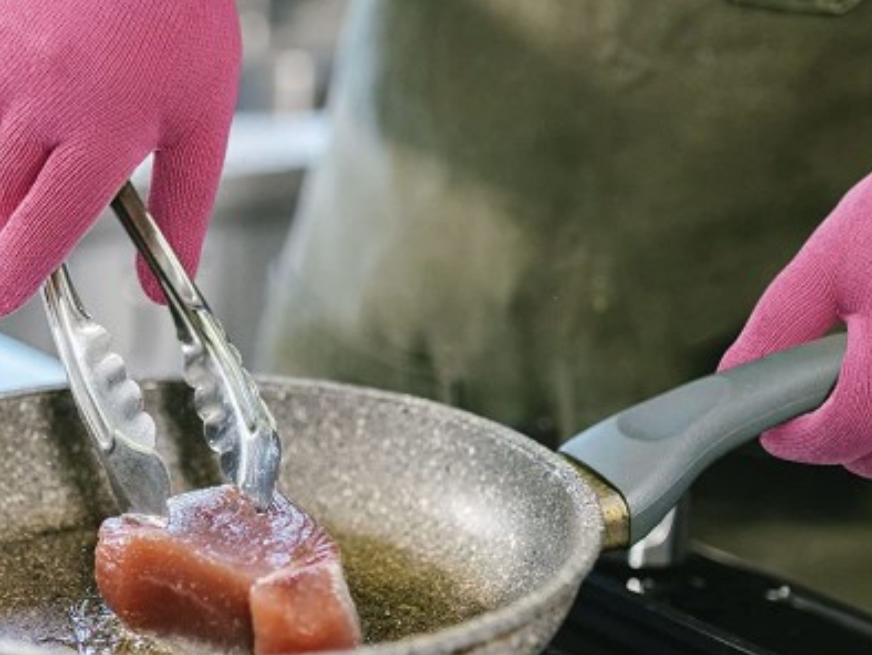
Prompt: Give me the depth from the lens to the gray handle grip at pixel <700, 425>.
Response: 83.3 centimetres

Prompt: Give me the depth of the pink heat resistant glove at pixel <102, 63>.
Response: 91.6 centimetres

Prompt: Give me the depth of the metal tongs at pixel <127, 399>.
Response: 86.2 centimetres

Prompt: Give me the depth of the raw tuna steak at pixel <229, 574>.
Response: 76.9 centimetres

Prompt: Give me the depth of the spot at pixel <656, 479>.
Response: 82.0 centimetres

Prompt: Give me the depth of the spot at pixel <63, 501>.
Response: 89.4 centimetres

